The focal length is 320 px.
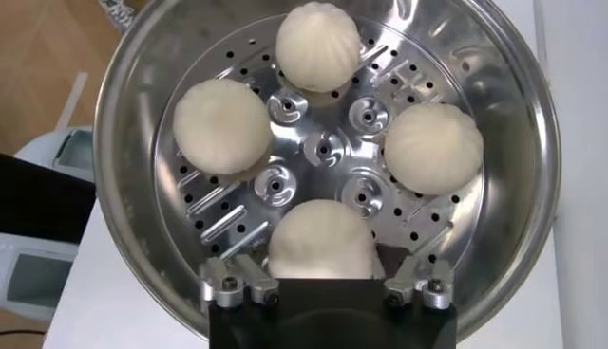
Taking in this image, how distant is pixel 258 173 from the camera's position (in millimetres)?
263

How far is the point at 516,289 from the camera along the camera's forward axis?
181 millimetres

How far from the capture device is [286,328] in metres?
0.129

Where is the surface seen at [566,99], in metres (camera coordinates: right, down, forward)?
(0.370, -0.113, 0.446)

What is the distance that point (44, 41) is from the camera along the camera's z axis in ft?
4.473

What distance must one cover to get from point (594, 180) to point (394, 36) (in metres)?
0.310

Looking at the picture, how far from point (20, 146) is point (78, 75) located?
14.23 inches

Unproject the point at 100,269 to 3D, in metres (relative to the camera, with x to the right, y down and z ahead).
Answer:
(-0.250, 0.111, 0.377)

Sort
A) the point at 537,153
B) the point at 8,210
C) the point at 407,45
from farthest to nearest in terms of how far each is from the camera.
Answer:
the point at 8,210, the point at 407,45, the point at 537,153

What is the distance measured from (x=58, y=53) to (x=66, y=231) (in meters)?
0.975

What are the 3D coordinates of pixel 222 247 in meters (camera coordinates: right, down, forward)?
(-0.066, 0.055, 0.246)

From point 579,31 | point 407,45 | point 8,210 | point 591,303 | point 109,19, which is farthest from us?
point 109,19

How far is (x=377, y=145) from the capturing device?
0.275m

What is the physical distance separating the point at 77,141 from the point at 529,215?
1199 millimetres

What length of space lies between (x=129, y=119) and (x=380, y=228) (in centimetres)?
20.5

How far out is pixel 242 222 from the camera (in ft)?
0.827

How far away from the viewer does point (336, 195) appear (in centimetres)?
26.3

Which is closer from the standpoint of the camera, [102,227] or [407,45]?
[407,45]

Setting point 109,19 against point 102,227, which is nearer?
point 102,227

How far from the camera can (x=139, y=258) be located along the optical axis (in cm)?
17.6

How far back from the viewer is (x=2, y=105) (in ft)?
4.181

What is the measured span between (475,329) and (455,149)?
12.0 cm
